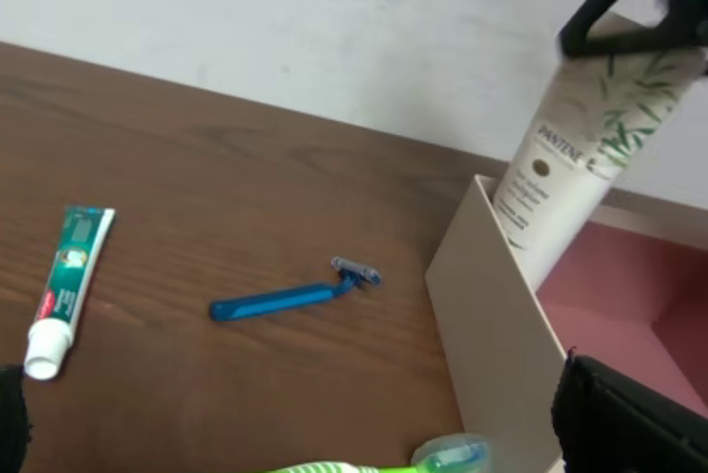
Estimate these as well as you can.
Which side of the tube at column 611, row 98 would I tap, right or left as seen in the image, to move it farther from the toothpaste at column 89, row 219? -> left
To stack the toothpaste on top of the tube, which way across the picture must the toothpaste be moved, right or left? -> right
If the picture were mirrored top-to-bottom, would the toothpaste then sit nearer the top edge than the tube? -> yes
